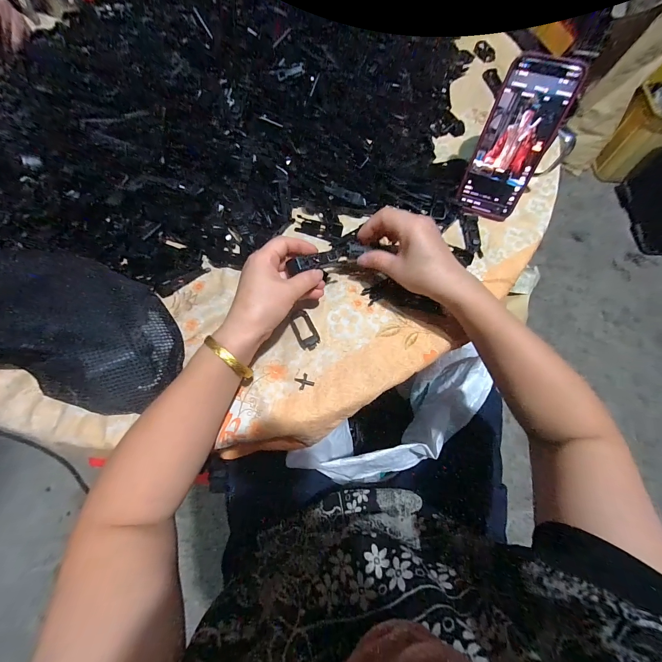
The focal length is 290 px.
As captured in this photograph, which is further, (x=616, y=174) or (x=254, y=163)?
(x=616, y=174)

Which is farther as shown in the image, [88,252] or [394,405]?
[394,405]

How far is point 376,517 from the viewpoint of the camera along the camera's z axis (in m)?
0.381

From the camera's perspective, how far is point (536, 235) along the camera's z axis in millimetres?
383

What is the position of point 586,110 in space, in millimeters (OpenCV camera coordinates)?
(973, -841, 1099)

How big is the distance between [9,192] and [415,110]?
55.2 centimetres

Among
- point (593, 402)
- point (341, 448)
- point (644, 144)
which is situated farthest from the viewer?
point (644, 144)

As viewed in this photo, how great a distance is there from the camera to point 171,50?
1.338 feet

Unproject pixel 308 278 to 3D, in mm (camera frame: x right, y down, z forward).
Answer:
(-23, -54, 297)

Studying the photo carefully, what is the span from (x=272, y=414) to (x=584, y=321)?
1226mm

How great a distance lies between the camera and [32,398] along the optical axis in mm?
322

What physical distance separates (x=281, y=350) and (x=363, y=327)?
0.338 feet

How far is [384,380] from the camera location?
12.72 inches

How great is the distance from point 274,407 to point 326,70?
0.494 m

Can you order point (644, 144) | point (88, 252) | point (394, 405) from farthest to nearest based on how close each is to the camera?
point (644, 144)
point (394, 405)
point (88, 252)

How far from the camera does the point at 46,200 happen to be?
0.342 m

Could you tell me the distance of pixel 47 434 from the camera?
0.310 meters

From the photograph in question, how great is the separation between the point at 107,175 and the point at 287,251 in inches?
10.32

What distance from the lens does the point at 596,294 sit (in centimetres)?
110.5

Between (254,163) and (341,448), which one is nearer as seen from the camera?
(254,163)

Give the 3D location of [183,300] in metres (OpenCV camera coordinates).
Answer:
(-0.188, -0.039, 0.368)

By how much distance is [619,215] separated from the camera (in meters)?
1.131

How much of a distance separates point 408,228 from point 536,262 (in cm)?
116.6
